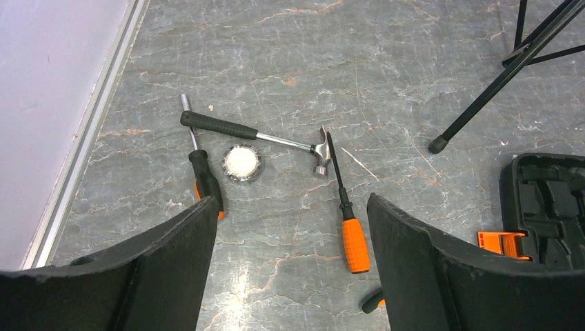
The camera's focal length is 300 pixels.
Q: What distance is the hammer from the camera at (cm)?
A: The depth is 40.6 cm.
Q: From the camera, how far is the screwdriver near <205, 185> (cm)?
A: About 37.0 cm from the camera.
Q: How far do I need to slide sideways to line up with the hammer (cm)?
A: 13.7 cm left to line up with the hammer.
